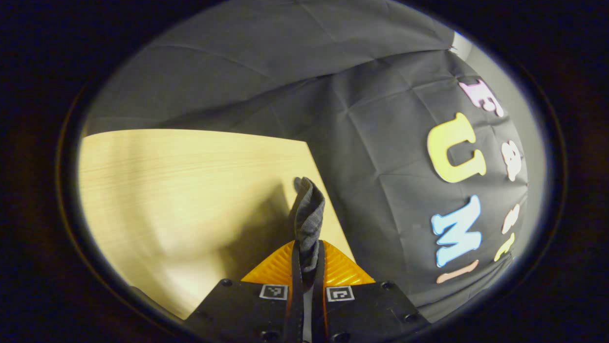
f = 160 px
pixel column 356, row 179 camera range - 61 centimeters
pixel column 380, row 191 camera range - 56 centimeters
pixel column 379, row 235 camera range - 55 centimeters
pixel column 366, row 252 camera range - 57 centimeters
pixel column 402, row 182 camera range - 52 centimeters
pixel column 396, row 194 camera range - 53 centimeters
